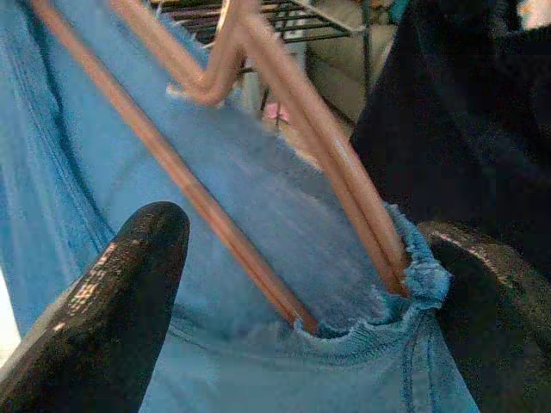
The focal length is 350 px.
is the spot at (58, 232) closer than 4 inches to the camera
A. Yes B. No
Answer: B.
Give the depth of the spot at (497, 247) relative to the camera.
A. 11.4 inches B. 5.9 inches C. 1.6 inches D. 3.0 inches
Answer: D.
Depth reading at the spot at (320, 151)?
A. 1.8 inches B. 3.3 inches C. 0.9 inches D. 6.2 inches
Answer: B.
